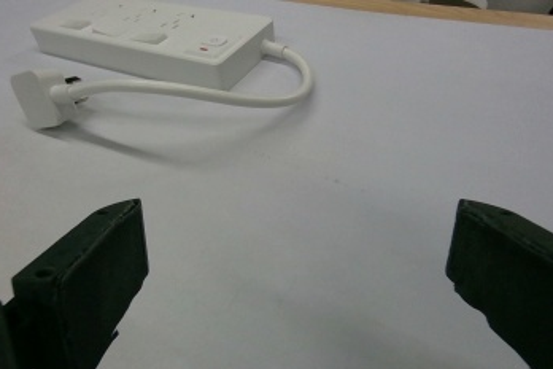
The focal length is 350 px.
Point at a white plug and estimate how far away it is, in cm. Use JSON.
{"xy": [46, 110], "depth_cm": 22.0}
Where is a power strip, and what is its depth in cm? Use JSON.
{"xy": [172, 43], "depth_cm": 26.2}
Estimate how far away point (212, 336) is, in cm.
13.4
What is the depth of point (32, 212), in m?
0.185
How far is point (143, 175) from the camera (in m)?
0.200
